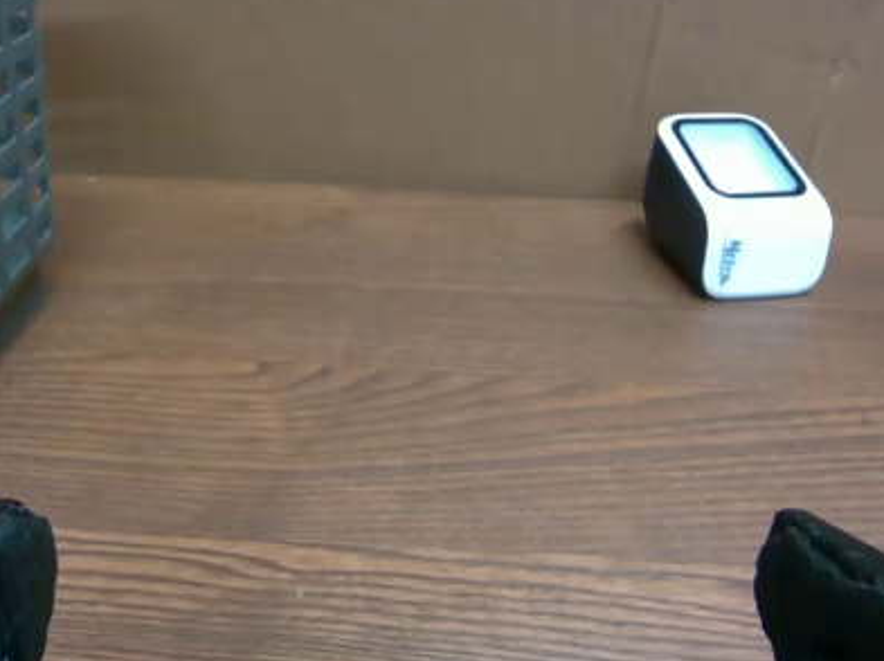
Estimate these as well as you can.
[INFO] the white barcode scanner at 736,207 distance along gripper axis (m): 0.368
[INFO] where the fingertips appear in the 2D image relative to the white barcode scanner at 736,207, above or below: below
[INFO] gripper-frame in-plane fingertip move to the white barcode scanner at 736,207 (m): right by 0.217, then down by 0.088
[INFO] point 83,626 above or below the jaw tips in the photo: below
